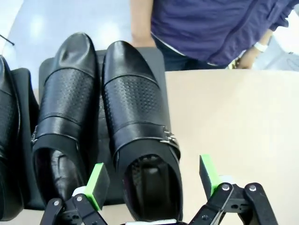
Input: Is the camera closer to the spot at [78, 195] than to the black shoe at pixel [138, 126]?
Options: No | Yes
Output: Yes
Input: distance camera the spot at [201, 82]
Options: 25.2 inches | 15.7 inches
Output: 15.7 inches
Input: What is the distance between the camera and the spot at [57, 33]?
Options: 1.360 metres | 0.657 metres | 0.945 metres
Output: 1.360 metres
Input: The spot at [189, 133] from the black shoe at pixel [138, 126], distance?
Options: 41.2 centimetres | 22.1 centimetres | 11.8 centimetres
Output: 22.1 centimetres
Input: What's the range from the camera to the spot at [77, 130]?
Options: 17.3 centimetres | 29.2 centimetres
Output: 17.3 centimetres
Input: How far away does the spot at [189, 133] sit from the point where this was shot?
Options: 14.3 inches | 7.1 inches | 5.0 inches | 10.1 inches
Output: 14.3 inches
